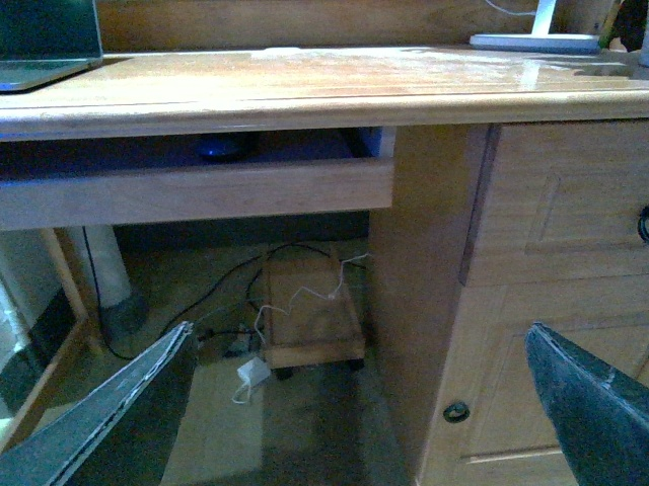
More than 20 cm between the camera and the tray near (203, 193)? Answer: Yes.
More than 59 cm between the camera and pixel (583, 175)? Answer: No.
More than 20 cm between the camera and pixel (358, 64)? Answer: Yes.
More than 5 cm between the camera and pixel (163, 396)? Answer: Yes.
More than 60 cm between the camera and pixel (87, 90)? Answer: No.
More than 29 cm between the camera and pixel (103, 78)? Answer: Yes.
